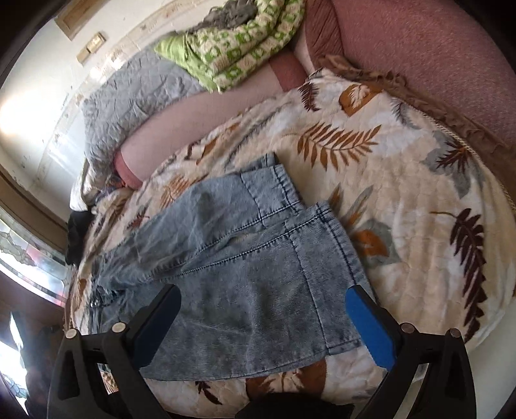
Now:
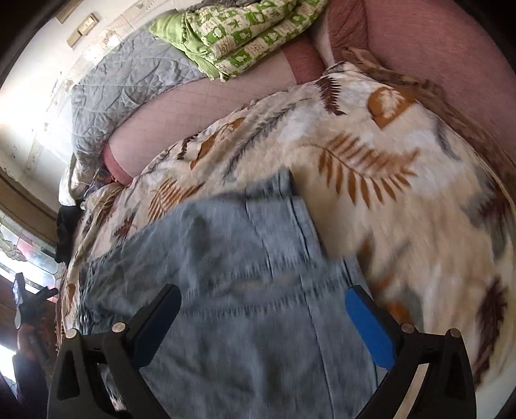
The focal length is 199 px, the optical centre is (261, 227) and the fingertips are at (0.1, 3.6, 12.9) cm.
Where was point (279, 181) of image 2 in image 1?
[266, 160]
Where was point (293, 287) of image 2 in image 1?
[279, 230]
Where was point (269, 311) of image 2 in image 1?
[261, 250]
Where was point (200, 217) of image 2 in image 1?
[206, 192]
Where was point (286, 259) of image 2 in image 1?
[273, 209]
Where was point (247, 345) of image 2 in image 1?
[243, 282]
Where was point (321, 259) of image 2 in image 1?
[300, 207]
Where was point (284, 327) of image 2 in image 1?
[274, 261]
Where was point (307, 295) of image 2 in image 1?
[291, 234]
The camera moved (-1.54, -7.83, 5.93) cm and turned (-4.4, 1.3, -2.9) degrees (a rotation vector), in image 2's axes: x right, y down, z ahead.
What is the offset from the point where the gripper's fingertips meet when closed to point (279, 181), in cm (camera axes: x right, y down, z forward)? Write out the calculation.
Match in image 1: (266, 160)
Lens distortion: small
Without the rotation = (266, 160) rotated by (4.4, -1.3, 2.9) degrees = (265, 143)
Disparity in y = 143 - 181 = -38 px
Pixels from centre = 143 - 227 = -84 px
Depth = (focal length * move down - pixels from centre * move ahead) / disparity = (199 * (-7.83) - (-84) * 5.93) / (-38) = (-1558.17 - (-498.12)) / (-38) = -1060.05 / (-38) = 27.9 cm
Right of the camera = (x - centre x) * depth / focal length = (279 - 261) * 27.9 / 199 = 2.5 cm
Down from the camera = (y - centre y) * depth / focal length = (181 - 227) * 27.9 / 199 = -6.4 cm
From the fingertips = (right, down, depth) - fingertips = (2.5, -6.4, 27.9) - (0.1, 3.6, 12.9) = (2.4, -10.0, 15.0) cm
Between the fingers? no
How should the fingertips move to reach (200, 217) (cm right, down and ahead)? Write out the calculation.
Match in image 1: (206, 192)
Lens distortion: small
Without the rotation = (206, 192) rotated by (4.4, -1.3, 2.9) degrees = (202, 173)
Disparity in y = 173 - 217 = -44 px
Pixels from centre = 173 - 227 = -54 px
Depth = (focal length * move down - pixels from centre * move ahead) / disparity = (199 * (-7.83) - (-54) * 5.93) / (-44) = (-1558.17 - (-320.22)) / (-44) = -1237.95 / (-44) = 28.1 cm
Right of the camera ≈ -9.0 cm
Down from the camera ≈ -1.5 cm
From the fingertips = (right, down, depth) - fingertips = (-9.0, -1.5, 28.1) - (0.1, 3.6, 12.9) = (-9.1, -5.1, 15.2) cm
Between the fingers? no
